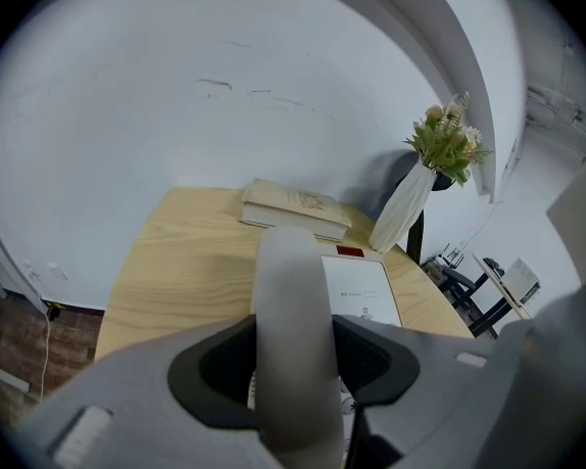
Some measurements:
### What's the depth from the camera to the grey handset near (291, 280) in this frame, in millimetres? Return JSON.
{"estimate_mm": 95}

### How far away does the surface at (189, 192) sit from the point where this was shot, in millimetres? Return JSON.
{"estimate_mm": 339}

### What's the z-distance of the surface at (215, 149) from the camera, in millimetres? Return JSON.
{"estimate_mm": 335}

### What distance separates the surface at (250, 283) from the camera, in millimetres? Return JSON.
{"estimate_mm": 198}

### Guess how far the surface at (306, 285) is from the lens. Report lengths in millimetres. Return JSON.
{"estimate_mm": 94}

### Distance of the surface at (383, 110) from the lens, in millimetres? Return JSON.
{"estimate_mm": 386}

